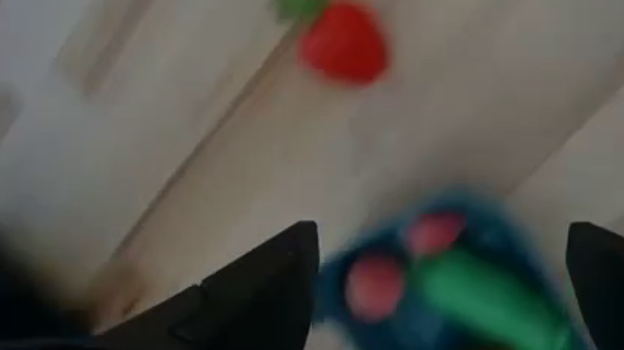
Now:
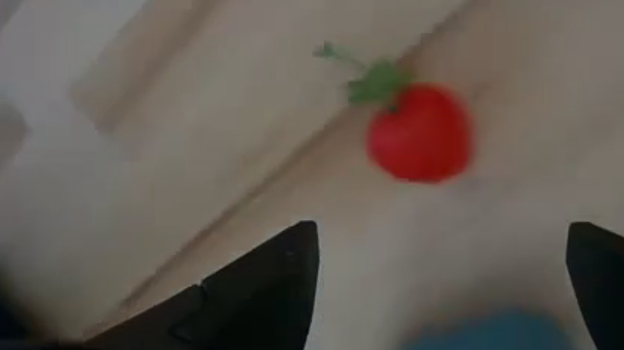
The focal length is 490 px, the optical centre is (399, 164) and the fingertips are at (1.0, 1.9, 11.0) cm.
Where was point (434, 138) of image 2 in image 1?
[358, 50]
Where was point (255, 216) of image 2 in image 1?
[226, 143]
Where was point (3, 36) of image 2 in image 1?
out of view
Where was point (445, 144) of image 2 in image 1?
[367, 54]
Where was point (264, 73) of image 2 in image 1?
[215, 12]
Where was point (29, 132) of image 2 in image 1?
[21, 109]
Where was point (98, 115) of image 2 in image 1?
[80, 82]
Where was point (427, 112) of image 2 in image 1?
[349, 28]
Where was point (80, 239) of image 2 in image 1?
[74, 194]
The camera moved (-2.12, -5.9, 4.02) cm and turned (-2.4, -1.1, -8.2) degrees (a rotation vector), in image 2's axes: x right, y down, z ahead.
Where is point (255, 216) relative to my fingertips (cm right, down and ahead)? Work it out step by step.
Same point in image 1: (226, 143)
Lens distortion: small
With the camera's turn undone = (226, 143) rotated by (2.4, 1.1, 8.2) degrees = (242, 99)
Shift in y = 99 − 216 = -117 px
Pixels from centre = 99 − 164 = -65 px
Depth = (focal length × move down − pixels from centre × move ahead) ÷ shift = (490 × (-5.9) − (-65) × 4.02) ÷ (-117) = (-2891 − (-261.3)) ÷ (-117) = -2629.7 ÷ (-117) = 22.5 cm
Right of the camera = (x − centre x) × depth ÷ focal length = (255 − 399) × 22.5 ÷ 490 = -6.6 cm
Down from the camera = (y − centre y) × depth ÷ focal length = (216 − 164) × 22.5 ÷ 490 = 2.4 cm
Offset = (right, down, depth) − fingertips = (-6.6, 2.4, 22.5) − (1.0, 1.9, 11.0) = (-7.6, 0.5, 11.5) cm
Would closing now pinch that exact spot? no
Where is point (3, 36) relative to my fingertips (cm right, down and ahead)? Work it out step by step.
Same point in image 1: out of view, so can't triangulate
Depth ≈ 22.9 cm
Right of the camera ≈ -18.8 cm
Down from the camera ≈ -6.1 cm
Offset = (right, down, depth) − fingertips = (-18.8, -6.1, 22.9) − (1.0, 1.9, 11.0) = (-19.8, -8.0, 11.9) cm
Would closing now pinch that exact spot? no
